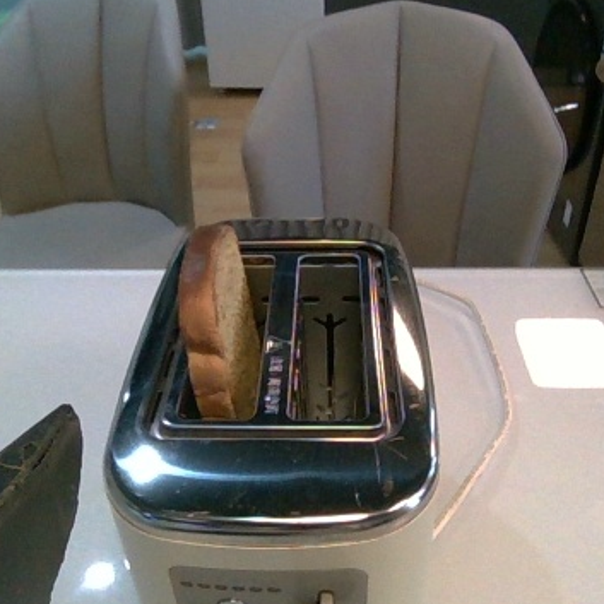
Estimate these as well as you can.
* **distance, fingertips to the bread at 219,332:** 9.4in
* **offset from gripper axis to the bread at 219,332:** left 2.0in and down 4.7in
